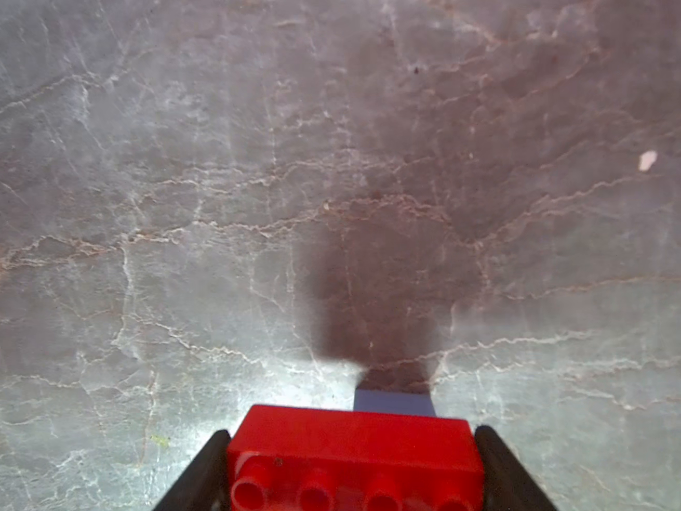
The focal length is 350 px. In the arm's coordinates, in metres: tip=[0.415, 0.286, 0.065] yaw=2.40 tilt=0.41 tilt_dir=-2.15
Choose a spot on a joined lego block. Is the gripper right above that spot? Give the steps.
Joined lego block: at (355, 492)
Where the gripper would land: (356, 452)
Error right in the image ≈ 0.000 m
Error up in the image ≈ -0.001 m
Image right, in the arm's axes = (cos(yaw), sin(yaw)) = (cos(2.40), sin(2.40)) = (-0.737, 0.675)
Image up, in the arm's axes = (-sin(yaw), cos(yaw)) = (-0.675, -0.737)
Move = error right × image right + error up × image up = 0.000 × (-0.737, 0.675) + (-0.001) × (-0.675, -0.737) = (0.001, 0.001) m
Target = tip + move = (0.415, 0.286) + (0.001, 0.001) = (0.416, 0.287) m
Length of the move = √(0.001² + 0.001²) = 0.001 m
Lined up (within 0.02 m)? 0.001 < 0.02, so yes
